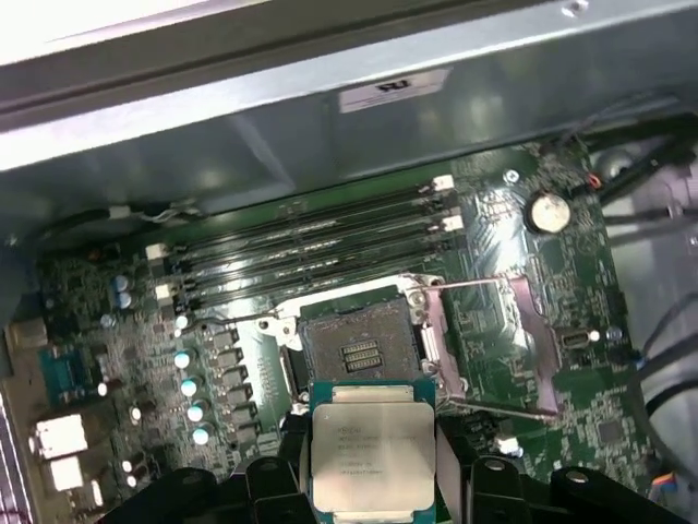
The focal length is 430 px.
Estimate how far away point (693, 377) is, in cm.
24.4
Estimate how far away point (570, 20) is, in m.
0.082
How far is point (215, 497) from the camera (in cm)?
10.0
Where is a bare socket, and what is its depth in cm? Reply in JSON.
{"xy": [359, 350], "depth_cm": 23.0}
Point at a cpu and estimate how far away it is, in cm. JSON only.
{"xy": [372, 448], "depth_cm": 14.5}
